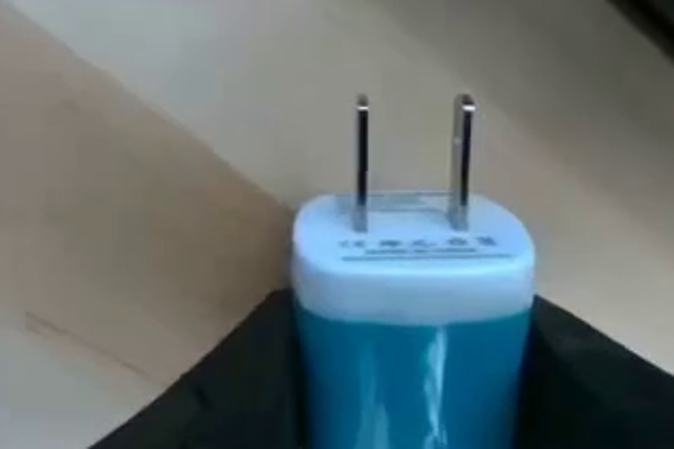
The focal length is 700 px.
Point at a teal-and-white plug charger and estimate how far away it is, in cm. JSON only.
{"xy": [411, 362], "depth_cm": 8.5}
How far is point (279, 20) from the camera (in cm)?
10.0
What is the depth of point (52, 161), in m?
0.10
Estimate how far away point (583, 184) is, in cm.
11.0
